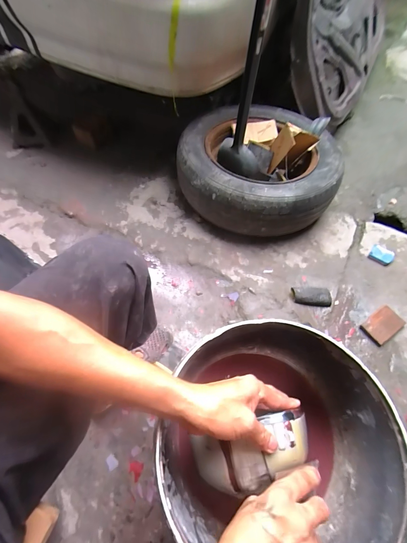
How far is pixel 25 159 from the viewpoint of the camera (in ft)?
3.413

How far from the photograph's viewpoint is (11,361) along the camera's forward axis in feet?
0.824

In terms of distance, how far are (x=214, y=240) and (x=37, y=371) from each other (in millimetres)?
722

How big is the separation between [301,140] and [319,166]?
107 millimetres

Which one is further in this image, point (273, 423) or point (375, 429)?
point (375, 429)

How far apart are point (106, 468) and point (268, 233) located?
0.786 m

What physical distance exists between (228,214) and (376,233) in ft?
1.860

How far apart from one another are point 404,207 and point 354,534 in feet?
3.783

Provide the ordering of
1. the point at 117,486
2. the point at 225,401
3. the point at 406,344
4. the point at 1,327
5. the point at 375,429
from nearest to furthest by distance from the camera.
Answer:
the point at 1,327, the point at 225,401, the point at 375,429, the point at 117,486, the point at 406,344

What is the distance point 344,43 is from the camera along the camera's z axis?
1030 millimetres

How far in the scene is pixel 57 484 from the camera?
553 mm

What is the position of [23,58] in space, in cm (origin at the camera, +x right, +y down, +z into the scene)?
(-97.9, -115.7, 140.1)

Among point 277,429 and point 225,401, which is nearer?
point 225,401

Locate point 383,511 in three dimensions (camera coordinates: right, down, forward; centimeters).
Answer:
(21.8, 29.1, 31.2)

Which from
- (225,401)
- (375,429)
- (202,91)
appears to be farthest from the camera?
(202,91)

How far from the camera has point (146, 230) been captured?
91.9 cm

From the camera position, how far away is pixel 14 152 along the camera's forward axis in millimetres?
1101

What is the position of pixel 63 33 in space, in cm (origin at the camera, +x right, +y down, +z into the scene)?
(-42.2, -71.6, 77.5)

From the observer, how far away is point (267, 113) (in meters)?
1.018

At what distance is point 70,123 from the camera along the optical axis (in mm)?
1147

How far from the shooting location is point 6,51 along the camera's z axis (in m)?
1.444

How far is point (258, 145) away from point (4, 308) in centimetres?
92.7

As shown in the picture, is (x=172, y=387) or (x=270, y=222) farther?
(x=270, y=222)
